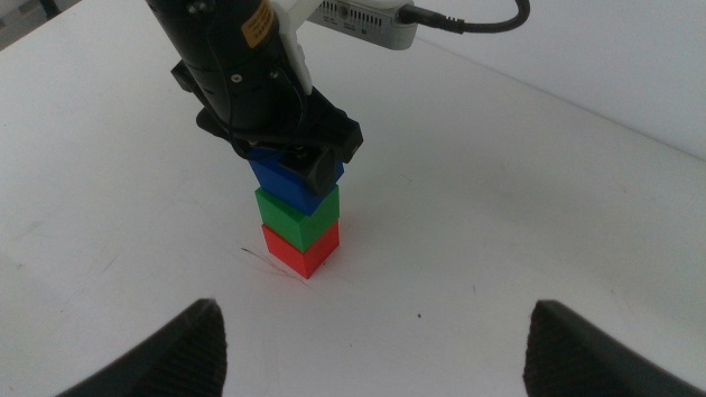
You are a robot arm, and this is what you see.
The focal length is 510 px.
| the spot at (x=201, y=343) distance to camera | 0.099m |
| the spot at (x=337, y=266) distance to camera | 0.500m |
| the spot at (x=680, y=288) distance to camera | 0.487m |
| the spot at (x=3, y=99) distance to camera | 0.622m |
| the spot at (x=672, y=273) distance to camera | 0.498m |
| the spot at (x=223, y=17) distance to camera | 0.238m |
